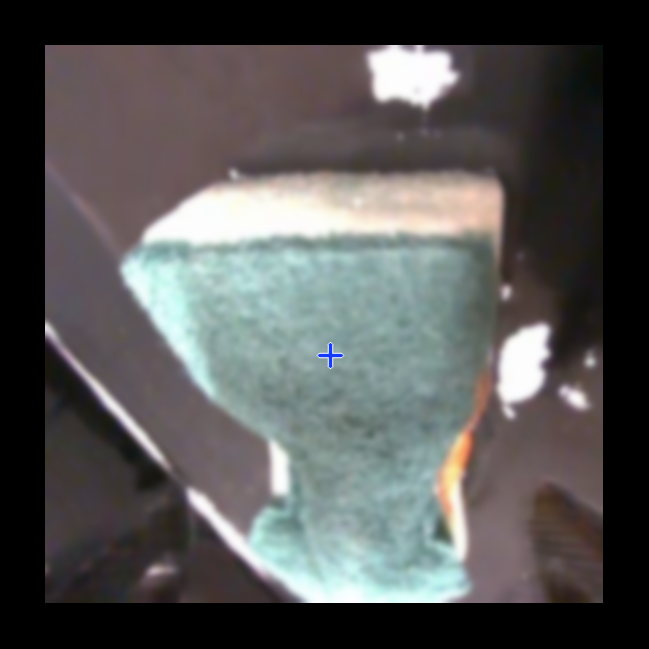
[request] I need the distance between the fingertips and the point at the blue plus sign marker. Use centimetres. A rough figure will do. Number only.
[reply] 4
